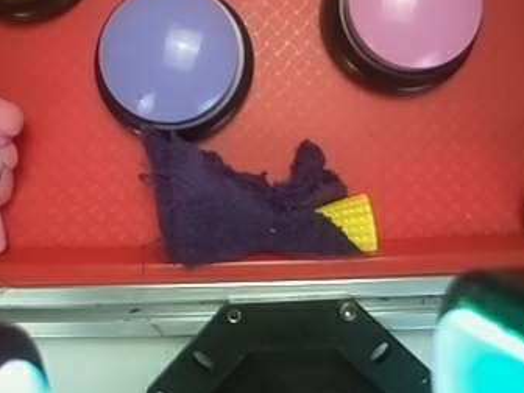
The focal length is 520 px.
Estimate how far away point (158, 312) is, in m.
0.278
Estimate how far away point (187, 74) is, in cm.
25.8
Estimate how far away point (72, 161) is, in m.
0.278
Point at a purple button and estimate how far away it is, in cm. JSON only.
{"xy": [175, 53], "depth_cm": 25.8}
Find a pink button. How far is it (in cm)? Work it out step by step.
Position in the image: (412, 0)
Opposite edges: (340, 7), (482, 7)
Apparent size = 482 − 340 = 142 px
Real size ≈ 7.2 cm
Distance = focal length × real size ÷ apparent size = 520 × 7.2 ÷ 142 = 26.4 cm
